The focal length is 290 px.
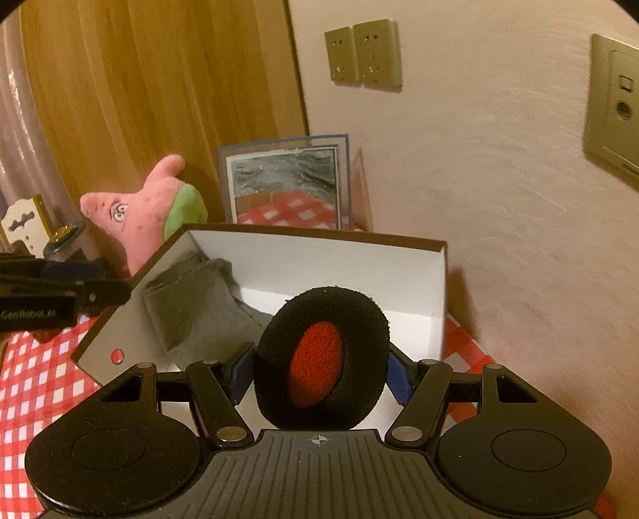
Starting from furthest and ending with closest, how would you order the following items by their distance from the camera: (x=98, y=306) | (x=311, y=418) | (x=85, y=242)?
(x=85, y=242) → (x=98, y=306) → (x=311, y=418)

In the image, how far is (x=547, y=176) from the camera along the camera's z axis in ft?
0.548

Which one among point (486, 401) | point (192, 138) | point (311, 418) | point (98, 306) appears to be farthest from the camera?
point (192, 138)

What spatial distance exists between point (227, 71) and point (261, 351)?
51.8 cm

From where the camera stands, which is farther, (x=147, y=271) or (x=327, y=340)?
(x=147, y=271)

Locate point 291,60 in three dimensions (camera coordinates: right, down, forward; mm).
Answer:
(-53, -411, 459)

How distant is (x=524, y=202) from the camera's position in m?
0.199

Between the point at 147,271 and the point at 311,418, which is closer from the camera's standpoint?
the point at 311,418

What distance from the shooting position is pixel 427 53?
0.708ft

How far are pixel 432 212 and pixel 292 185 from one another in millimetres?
216

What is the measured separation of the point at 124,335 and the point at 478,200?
1.356ft

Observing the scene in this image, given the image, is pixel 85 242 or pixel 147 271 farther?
pixel 85 242

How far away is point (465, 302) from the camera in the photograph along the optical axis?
1.066 feet

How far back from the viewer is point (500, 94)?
172mm

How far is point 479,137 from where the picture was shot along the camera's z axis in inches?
8.53

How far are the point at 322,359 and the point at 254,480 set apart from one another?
0.263 ft

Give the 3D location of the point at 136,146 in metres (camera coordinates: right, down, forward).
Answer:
(-0.332, -0.236, 0.432)

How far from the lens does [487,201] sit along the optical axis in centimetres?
24.0

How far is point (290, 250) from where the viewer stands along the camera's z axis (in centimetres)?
34.9

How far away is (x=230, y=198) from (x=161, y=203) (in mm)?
118

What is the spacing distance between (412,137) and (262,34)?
0.365 meters

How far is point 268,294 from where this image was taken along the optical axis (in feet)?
1.376

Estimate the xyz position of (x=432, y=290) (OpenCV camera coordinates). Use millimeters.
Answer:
(123, 16, 311)
